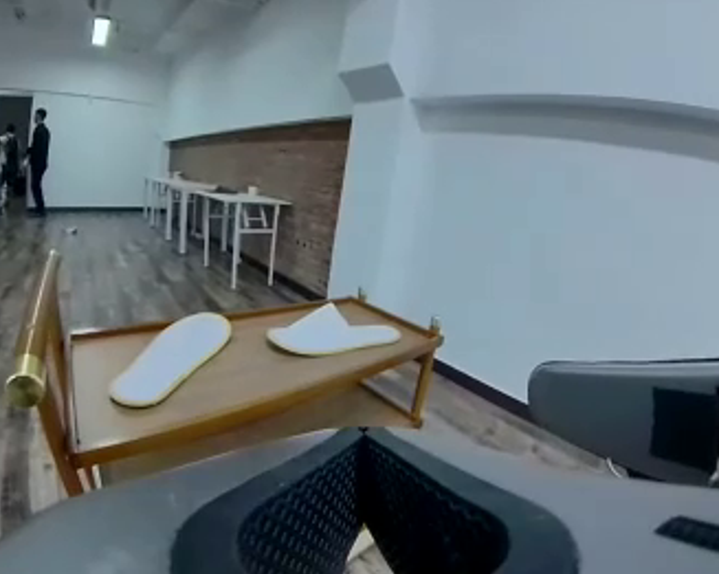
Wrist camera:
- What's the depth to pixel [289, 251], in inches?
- Approximately 112.3in.
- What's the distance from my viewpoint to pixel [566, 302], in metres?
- 1.358m, roughly.
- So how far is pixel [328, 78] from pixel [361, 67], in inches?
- Roughly 26.1in.
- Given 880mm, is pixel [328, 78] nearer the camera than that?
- no
